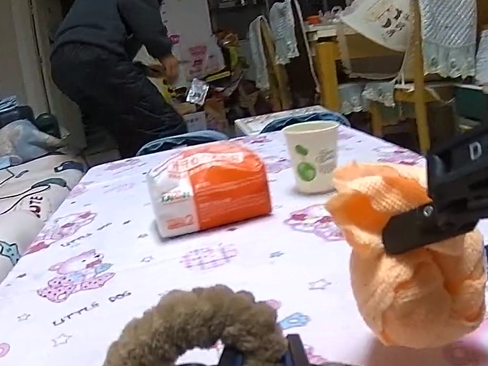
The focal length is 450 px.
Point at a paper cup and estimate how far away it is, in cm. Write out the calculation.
Position in the image: (314, 143)
Edge pixels: (290, 157), (337, 157)
Span in pixels = 337 - 290 = 47 px
Real span ≈ 5.2 cm
Distance from the camera = focal length · real span / span in pixels = 450 · 5.2 / 47 = 49.8 cm
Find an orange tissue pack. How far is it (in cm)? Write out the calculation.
Position in the image: (216, 184)
Edge pixels: (151, 199), (266, 172)
Span in pixels = √((266 - 151)² + (199 - 172)²) = 118 px
Real span ≈ 11.4 cm
Distance from the camera = focal length · real span / span in pixels = 450 · 11.4 / 118 = 43.5 cm
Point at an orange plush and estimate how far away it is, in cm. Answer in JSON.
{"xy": [424, 298], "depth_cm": 17.1}
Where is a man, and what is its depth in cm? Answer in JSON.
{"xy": [112, 17], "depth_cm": 124.1}
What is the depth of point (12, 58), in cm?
297.6
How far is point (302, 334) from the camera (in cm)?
26.0
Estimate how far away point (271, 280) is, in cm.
32.9
